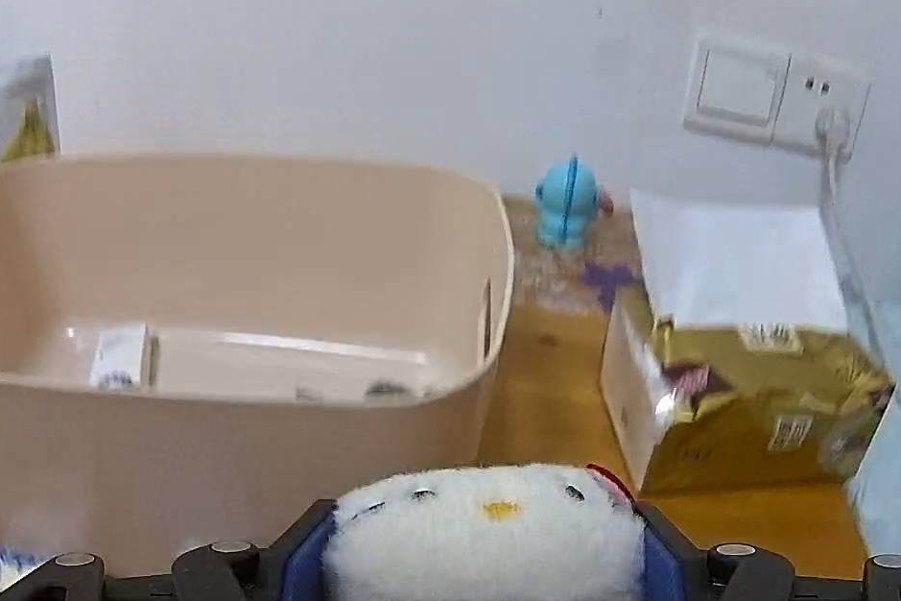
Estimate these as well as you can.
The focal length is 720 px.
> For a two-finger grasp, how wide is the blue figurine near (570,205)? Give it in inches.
2.0 inches, roughly.
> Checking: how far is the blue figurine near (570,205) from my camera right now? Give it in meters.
Approximately 0.530 meters.
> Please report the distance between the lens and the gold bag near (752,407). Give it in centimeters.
Its depth is about 30.7 centimeters.
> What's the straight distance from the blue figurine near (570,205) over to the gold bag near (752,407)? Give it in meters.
0.266 meters
